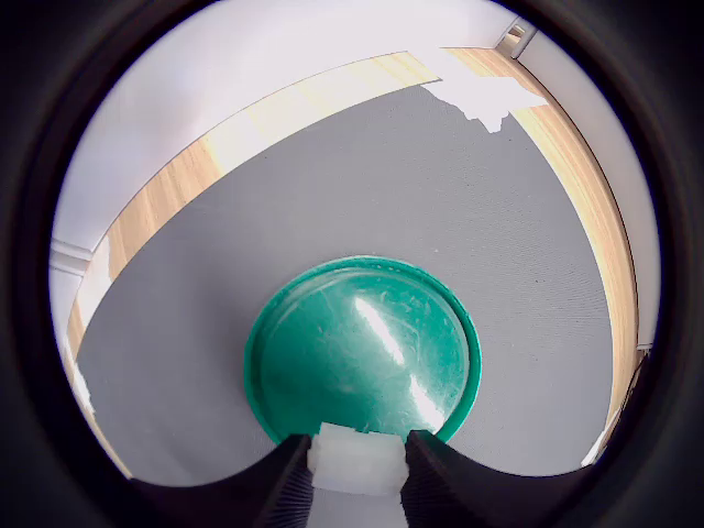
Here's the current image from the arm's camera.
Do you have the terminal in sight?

No

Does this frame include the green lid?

Yes

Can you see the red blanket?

No

